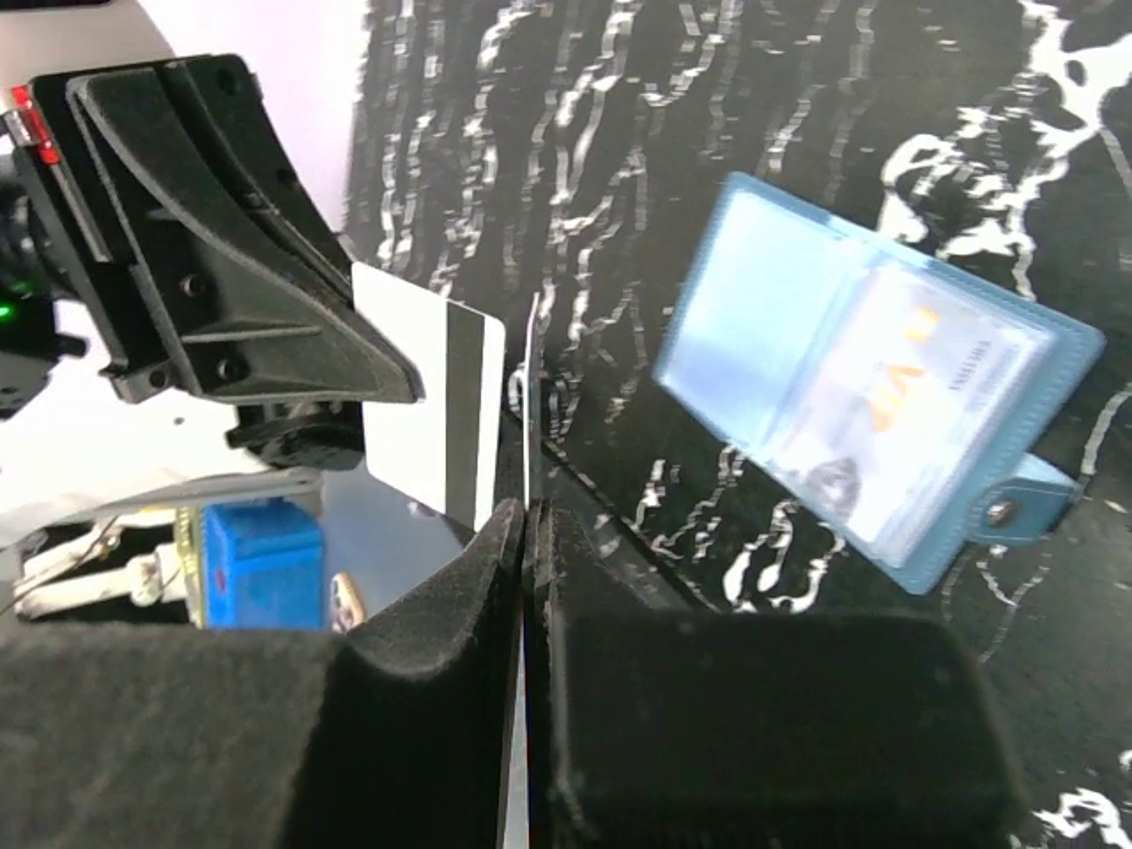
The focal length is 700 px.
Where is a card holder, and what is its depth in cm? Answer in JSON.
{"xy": [890, 384], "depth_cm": 24.1}
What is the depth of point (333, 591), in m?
0.814
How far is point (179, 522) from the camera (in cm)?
109.1
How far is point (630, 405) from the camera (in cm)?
36.7
